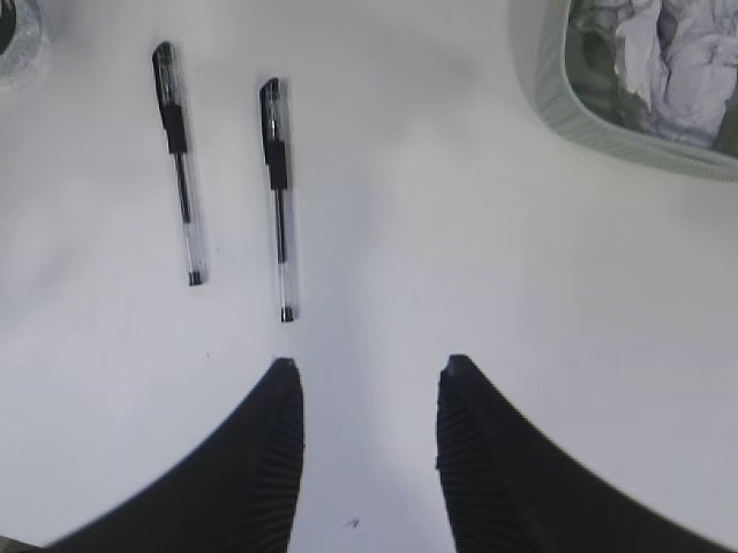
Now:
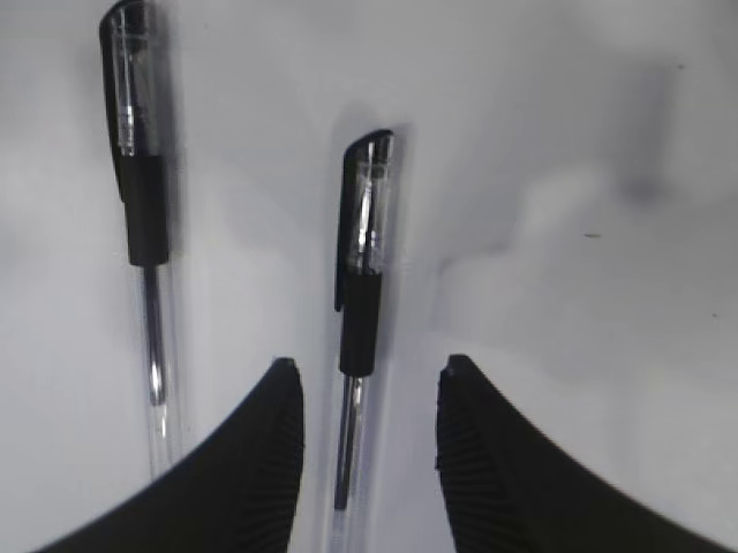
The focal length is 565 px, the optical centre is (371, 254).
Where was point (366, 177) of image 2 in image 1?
[270, 100]
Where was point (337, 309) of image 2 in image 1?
[266, 163]
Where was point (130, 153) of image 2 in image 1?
[168, 104]
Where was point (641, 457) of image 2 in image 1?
[422, 213]
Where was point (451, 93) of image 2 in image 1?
[301, 61]
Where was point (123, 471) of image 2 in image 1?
[173, 269]
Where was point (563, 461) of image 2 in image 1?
on the gripper
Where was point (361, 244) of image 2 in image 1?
[272, 128]
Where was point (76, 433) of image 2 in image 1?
[148, 252]
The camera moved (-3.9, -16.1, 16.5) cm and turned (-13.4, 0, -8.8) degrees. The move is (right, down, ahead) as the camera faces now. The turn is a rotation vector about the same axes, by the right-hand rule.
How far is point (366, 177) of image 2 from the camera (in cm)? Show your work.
In image 1: (270, 100)
Lens distortion: small
Corrected for the turn = (270, 100) rotated by (13.4, 0, 8.8) degrees = (298, -70)
Shift in y = -70 - 177 = -247 px
Pixels from centre = -70 - 254 = -324 px
Depth = (focal length * move down - pixels from centre * move ahead) / shift = (565 * (-16.1) - (-324) * 16.5) / (-247) = (-9096.5 - (-5346)) / (-247) = -3750.5 / (-247) = 15.2 cm
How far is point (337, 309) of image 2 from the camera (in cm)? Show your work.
In image 1: (266, 163)
Lens distortion: small
Corrected for the turn = (266, 163) rotated by (13.4, 0, 8.8) degrees = (285, 3)
Shift in y = 3 - 309 = -306 px
Pixels from centre = 3 - 254 = -251 px
Depth = (focal length * move down - pixels from centre * move ahead) / shift = (565 * (-16.1) - (-251) * 16.5) / (-306) = (-9096.5 - (-4141.5)) / (-306) = -4955 / (-306) = 16.2 cm
